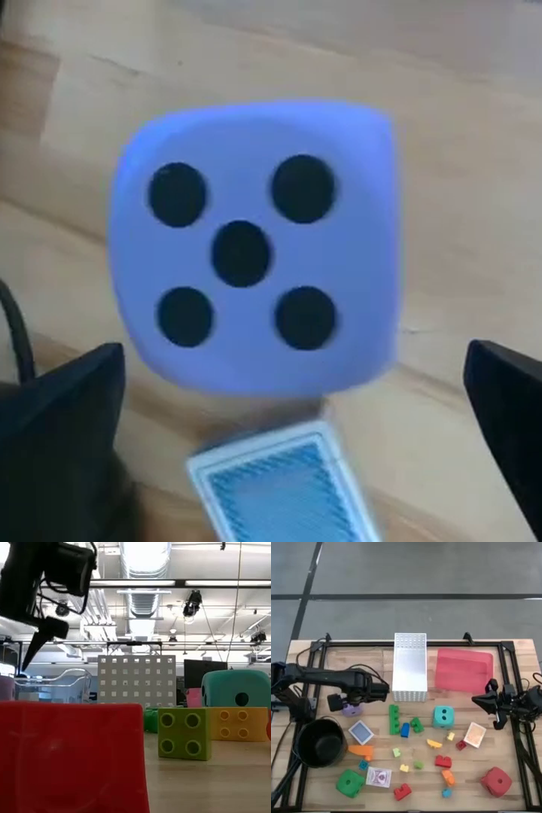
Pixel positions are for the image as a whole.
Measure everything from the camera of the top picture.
In the wrist view, how should the gripper be shifted to sit in line with the purple die at (254, 248)?
10 mm to the left / 19 mm up
How much more forward travel do the fingers need to be level with the purple die at (254, 248)?
23 mm
